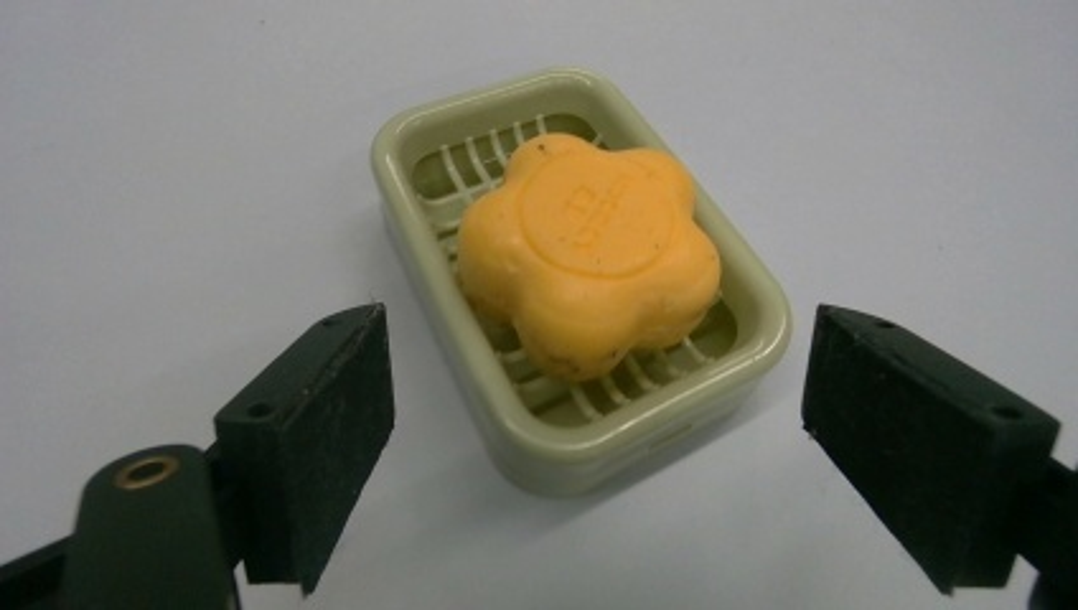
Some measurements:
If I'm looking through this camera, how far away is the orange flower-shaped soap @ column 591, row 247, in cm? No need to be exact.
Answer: 13 centimetres
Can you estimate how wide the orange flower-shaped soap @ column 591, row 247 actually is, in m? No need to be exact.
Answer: 0.06 metres
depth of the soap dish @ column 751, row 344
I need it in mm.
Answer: 139 millimetres
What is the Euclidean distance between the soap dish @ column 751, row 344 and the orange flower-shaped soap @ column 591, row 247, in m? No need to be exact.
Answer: 0.05 metres
